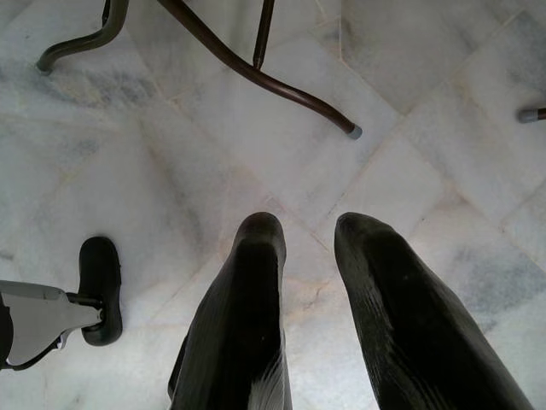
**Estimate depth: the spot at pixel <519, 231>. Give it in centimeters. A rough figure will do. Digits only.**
67

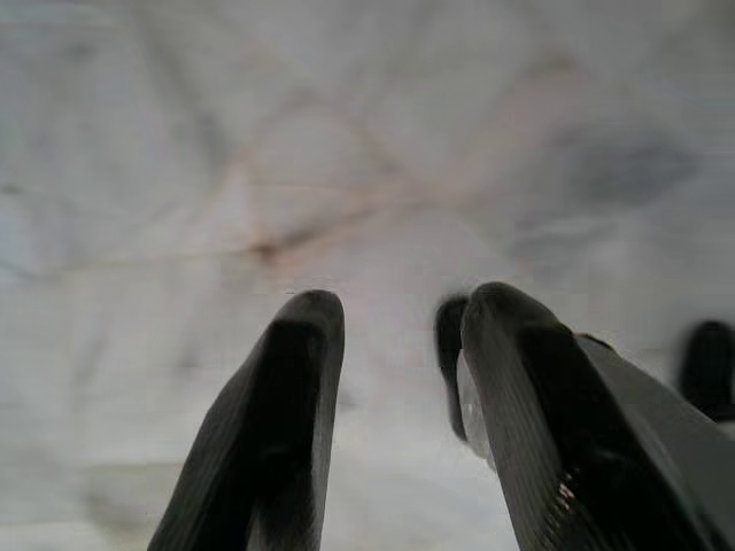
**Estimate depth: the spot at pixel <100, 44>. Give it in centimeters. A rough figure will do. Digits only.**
81

